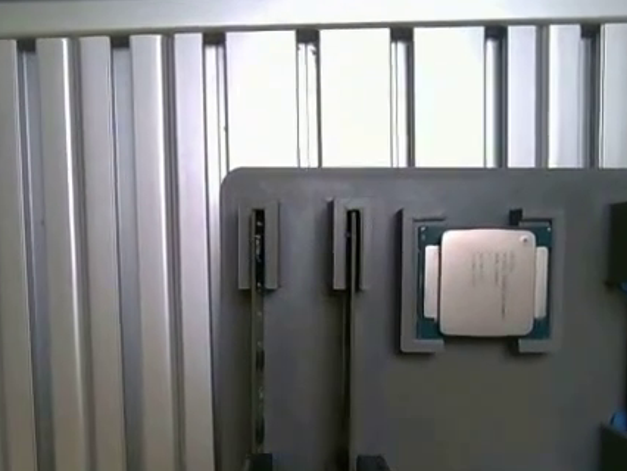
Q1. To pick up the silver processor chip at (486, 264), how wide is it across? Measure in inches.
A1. 1.5 inches

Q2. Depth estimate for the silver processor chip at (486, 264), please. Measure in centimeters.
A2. 22.5 centimeters

